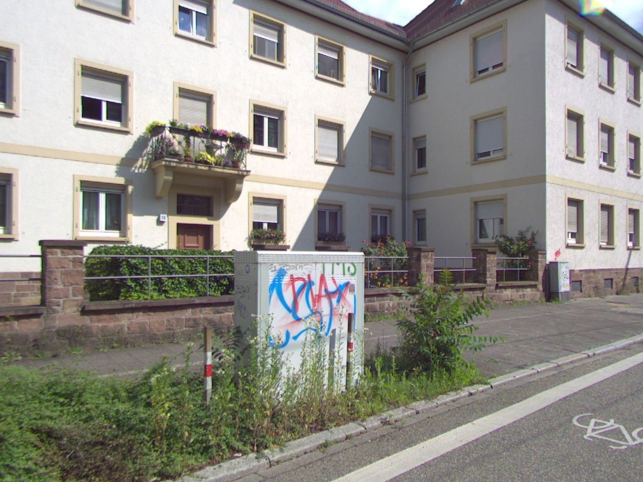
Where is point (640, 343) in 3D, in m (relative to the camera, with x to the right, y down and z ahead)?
(6.03, 1.87, 9.09)

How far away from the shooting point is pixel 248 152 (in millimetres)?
15678

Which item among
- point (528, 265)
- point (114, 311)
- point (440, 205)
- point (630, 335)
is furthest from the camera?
point (440, 205)

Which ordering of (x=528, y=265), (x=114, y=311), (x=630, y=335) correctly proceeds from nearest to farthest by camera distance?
1. (x=114, y=311)
2. (x=630, y=335)
3. (x=528, y=265)

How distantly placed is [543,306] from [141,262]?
1133 cm

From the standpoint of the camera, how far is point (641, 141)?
68.4 ft

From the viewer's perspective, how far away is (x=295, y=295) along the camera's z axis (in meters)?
4.81

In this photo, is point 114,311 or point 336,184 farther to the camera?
point 336,184

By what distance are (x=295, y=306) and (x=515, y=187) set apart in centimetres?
1399

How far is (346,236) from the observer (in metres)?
18.1

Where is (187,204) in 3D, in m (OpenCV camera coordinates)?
(-4.12, -1.08, 14.54)

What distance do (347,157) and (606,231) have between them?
10.5m

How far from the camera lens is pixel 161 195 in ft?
44.9

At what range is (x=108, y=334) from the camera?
7.14 m

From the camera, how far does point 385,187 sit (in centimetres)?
1960

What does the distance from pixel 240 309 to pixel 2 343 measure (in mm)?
3818

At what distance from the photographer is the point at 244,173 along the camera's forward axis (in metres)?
14.6

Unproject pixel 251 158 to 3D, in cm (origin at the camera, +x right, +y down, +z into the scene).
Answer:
(-233, -263, 1573)

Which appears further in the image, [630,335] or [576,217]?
[576,217]

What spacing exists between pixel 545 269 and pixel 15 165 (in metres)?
15.5

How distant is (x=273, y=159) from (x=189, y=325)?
925 centimetres

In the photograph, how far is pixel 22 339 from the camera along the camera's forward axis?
6.46 metres

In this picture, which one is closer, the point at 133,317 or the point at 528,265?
the point at 133,317
